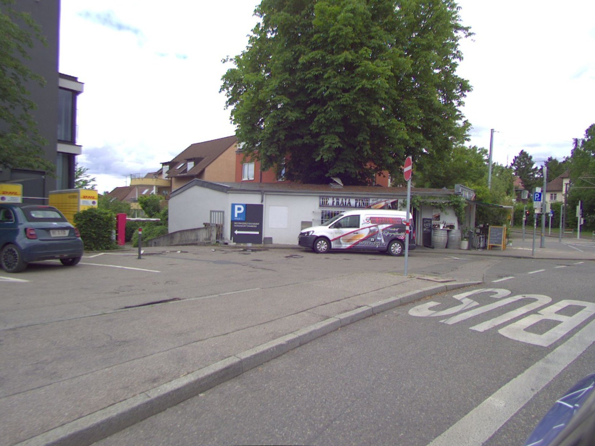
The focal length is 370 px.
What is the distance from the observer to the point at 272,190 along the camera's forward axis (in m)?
17.3

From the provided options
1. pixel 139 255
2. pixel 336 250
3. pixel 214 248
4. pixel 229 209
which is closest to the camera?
pixel 139 255

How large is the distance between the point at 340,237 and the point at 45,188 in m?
13.8

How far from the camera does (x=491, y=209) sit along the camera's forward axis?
2321 cm

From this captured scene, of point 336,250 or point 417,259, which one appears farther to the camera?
point 336,250

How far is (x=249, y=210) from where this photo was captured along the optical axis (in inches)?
678

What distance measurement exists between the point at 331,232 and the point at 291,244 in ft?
9.82

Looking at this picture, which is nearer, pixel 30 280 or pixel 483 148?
pixel 30 280

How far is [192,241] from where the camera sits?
1782 cm

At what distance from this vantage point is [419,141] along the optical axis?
22.6 meters

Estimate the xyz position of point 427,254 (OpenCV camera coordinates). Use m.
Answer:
(5.53, 1.28, 16.18)

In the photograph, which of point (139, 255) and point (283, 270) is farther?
point (139, 255)

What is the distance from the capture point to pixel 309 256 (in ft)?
43.5

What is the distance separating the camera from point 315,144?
20894 mm

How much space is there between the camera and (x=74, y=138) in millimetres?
20328

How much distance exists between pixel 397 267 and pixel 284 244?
678 cm

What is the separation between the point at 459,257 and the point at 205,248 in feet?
34.4

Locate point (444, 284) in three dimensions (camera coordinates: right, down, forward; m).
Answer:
(3.15, 1.27, 8.18)

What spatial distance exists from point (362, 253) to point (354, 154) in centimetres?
676

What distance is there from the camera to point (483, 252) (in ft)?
57.9

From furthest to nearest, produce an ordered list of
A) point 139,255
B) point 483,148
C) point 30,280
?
point 483,148 > point 139,255 > point 30,280

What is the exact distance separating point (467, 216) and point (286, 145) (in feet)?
33.0

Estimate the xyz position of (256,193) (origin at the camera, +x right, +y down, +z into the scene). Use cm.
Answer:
(-193, -131, 1723)
